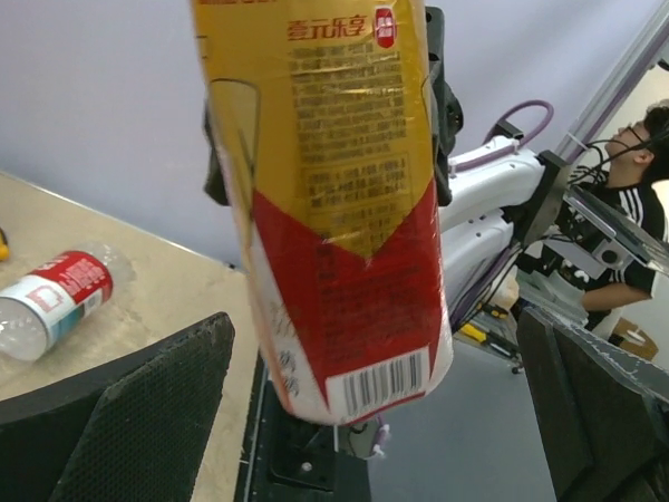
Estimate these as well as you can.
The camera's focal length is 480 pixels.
left or right from the fingertips to the label @ (65, 289): Left
the label @ (65, 289) depth along approach from the fingertips: 17cm
